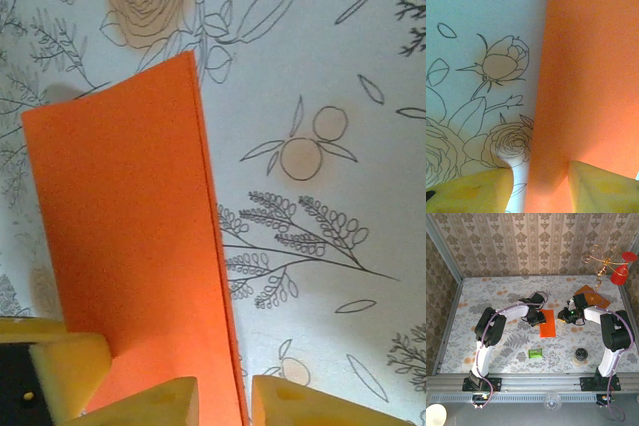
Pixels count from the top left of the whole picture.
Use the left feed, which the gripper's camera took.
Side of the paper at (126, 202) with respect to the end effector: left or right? left
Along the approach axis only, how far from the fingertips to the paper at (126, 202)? approx. 68 mm
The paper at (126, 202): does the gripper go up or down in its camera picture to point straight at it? up
